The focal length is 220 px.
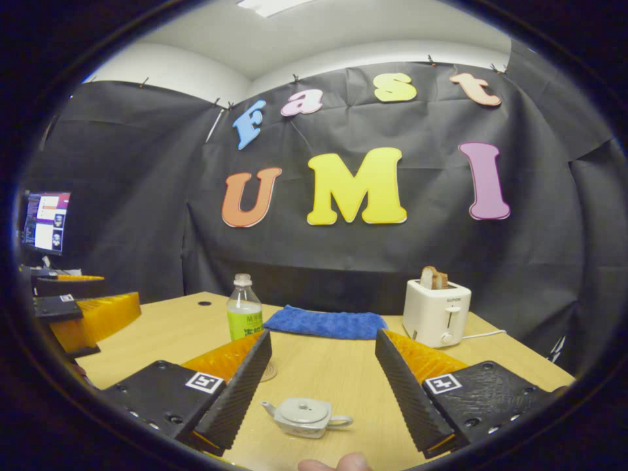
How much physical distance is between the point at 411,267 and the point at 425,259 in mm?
55

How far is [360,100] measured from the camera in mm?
745

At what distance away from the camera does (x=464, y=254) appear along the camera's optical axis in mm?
520

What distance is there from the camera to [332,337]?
1.578ft

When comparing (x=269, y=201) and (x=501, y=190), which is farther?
(x=269, y=201)

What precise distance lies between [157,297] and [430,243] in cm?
127.6

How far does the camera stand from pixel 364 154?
0.70 metres

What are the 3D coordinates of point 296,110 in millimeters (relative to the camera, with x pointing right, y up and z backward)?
(-103, 722, -882)

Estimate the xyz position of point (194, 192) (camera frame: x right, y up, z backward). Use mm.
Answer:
(-685, 280, -1025)

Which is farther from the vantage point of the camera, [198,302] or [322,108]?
[322,108]

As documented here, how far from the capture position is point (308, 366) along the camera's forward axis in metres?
0.34

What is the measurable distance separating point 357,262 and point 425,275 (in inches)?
9.12

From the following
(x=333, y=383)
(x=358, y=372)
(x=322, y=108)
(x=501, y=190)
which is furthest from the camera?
(x=322, y=108)

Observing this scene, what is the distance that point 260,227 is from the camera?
83.1 cm

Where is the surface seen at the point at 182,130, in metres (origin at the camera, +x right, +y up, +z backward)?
(-0.853, 0.760, -0.958)

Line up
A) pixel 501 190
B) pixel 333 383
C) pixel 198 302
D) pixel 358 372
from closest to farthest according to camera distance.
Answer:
pixel 333 383, pixel 358 372, pixel 501 190, pixel 198 302

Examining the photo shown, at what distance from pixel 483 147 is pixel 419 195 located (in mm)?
323

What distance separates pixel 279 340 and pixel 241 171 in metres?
0.87

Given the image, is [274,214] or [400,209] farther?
[274,214]

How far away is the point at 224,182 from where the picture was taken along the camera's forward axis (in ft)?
3.20

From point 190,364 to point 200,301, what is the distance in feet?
2.55

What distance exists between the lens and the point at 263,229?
824 millimetres

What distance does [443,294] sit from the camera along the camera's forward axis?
36.2cm
